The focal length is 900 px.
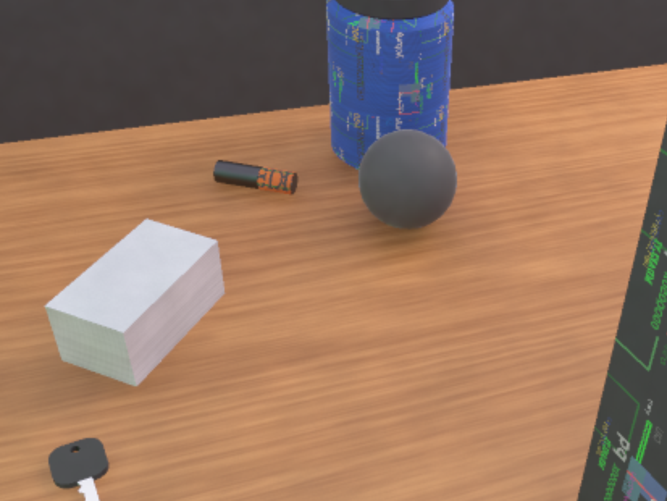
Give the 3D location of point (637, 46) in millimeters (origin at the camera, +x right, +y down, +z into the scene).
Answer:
(392, -268, 1145)

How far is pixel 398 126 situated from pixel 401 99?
0.062 feet

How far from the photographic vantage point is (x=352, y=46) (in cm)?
54.6

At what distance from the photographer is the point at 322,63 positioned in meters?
1.056

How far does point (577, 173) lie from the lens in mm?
599

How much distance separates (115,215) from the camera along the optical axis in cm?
57.0

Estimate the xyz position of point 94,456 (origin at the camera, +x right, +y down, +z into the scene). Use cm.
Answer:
(-10.4, 9.2, 42.0)

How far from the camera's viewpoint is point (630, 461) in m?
0.293

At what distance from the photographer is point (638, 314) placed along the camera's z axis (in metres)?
0.266

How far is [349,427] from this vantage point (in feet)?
1.412

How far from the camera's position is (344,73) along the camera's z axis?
0.562 meters

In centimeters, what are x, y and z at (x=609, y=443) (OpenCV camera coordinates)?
(9.5, 6.7, 30.2)

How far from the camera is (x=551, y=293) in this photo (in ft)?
1.648
